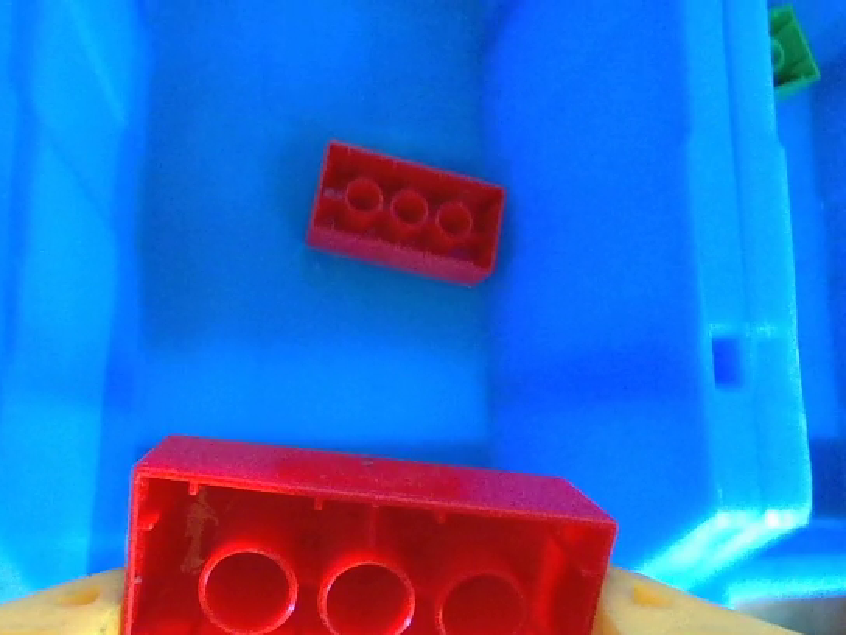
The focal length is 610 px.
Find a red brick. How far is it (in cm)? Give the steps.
Position in the image: (356, 584)
Endpoints: (129, 564), (594, 604)
Span in the image = sqrt((594 - 129)**2 + (604 - 564)**2) = 467 px
True span ~ 6.2 cm
Depth = focal length * true span / span in the image = 610 * 6.2 / 467 = 8.1 cm
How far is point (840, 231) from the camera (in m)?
0.252
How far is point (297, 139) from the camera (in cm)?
22.5
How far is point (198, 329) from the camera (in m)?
0.214
